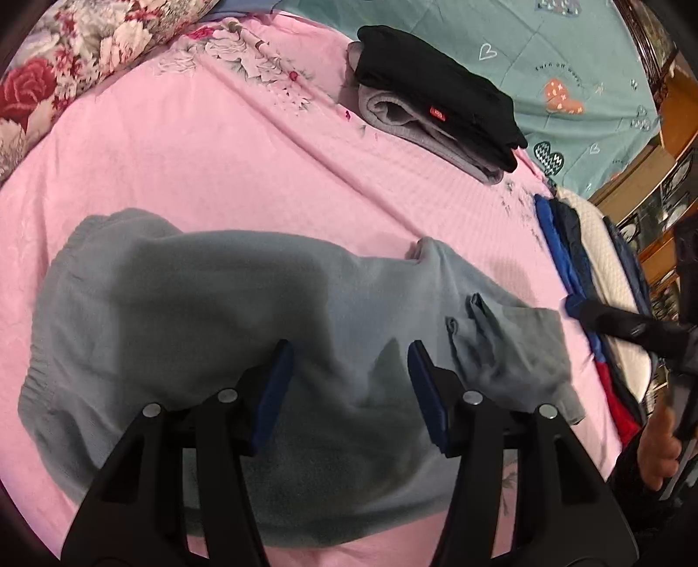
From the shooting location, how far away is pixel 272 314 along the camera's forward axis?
113mm

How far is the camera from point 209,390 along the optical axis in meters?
0.096

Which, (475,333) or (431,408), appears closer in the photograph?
(431,408)

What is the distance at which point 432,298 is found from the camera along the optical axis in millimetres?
169

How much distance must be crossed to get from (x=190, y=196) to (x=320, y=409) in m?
0.145

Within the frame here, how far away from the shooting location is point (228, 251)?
0.108 meters

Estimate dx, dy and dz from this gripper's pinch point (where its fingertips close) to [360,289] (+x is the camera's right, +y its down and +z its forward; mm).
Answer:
(7, -28, 12)

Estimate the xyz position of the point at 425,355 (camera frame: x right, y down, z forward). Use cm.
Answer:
(3.1, 3.2, 10.2)

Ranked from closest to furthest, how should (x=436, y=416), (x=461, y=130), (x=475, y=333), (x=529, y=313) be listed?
(x=436, y=416)
(x=475, y=333)
(x=529, y=313)
(x=461, y=130)

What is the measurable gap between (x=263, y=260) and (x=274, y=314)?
24 mm

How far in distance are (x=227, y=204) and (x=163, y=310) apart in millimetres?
85

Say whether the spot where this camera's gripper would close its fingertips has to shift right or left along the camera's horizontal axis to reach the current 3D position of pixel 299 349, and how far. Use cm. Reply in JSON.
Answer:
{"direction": "left", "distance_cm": 2.1}

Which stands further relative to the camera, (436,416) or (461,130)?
(461,130)

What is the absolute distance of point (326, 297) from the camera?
0.407 feet

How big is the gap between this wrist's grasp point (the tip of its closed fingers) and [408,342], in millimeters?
36

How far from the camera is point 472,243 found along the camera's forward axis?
10.41 inches

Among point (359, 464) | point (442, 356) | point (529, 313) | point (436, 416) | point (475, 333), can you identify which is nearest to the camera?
point (436, 416)

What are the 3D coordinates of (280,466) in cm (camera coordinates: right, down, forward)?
(-2.8, 7.8, 8.8)

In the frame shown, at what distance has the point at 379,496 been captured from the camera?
9.1cm

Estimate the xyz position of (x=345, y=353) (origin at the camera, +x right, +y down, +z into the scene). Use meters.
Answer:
(-0.002, 0.035, 0.119)

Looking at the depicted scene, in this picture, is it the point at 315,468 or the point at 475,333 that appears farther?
the point at 475,333

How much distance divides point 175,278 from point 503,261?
32.0cm

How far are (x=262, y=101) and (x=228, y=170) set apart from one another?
11.1 centimetres

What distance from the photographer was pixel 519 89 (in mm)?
426

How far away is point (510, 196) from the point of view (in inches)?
16.26

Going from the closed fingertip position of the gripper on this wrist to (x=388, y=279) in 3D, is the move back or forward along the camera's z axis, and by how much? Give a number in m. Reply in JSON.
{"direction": "forward", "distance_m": 0.024}

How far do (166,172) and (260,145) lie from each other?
0.261 feet
